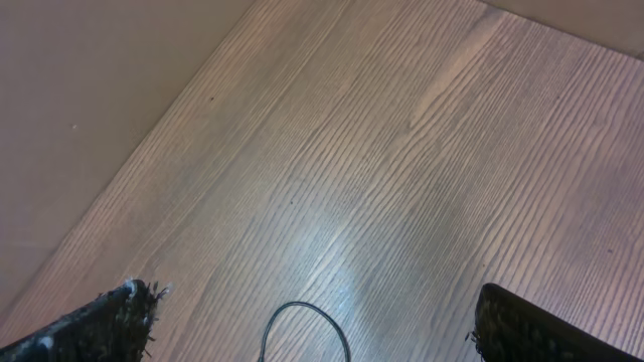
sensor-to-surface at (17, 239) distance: 19.0 inches
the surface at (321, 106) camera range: 21.1 inches
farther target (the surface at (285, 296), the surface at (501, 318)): the surface at (285, 296)
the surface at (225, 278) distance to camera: 18.9 inches
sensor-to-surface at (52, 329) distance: 2.5 inches
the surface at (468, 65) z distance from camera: 20.3 inches
